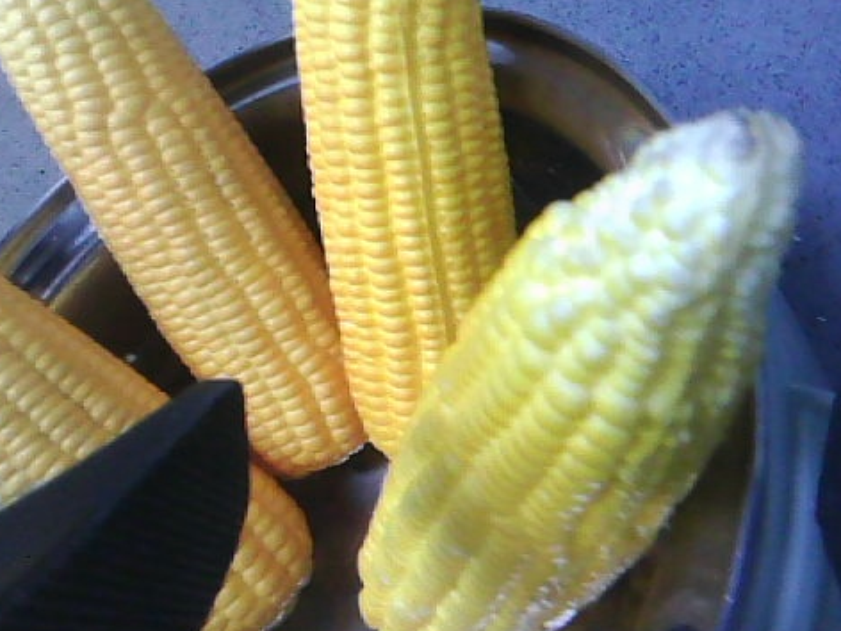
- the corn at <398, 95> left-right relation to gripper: Left.
